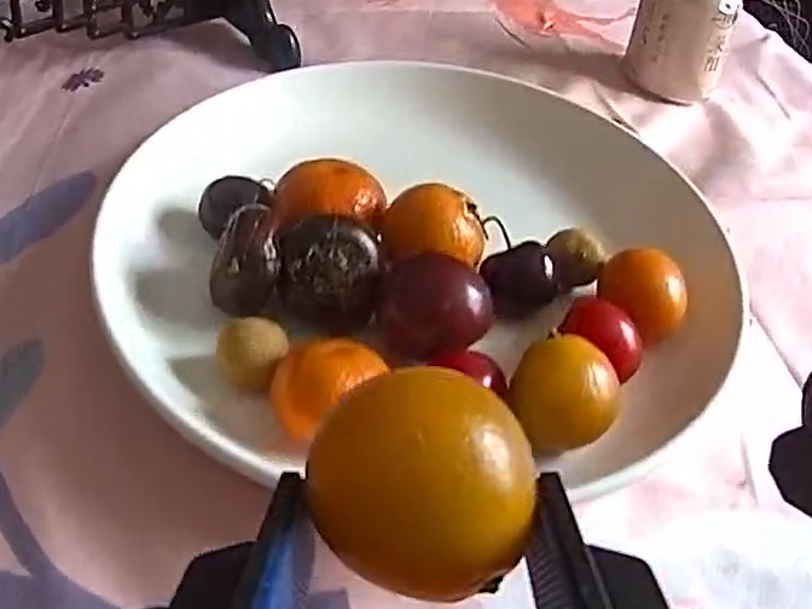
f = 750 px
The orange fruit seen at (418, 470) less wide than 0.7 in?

no

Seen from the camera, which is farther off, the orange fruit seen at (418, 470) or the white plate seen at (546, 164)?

the white plate

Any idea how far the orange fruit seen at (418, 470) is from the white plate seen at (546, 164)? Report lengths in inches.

approximately 11.0 in

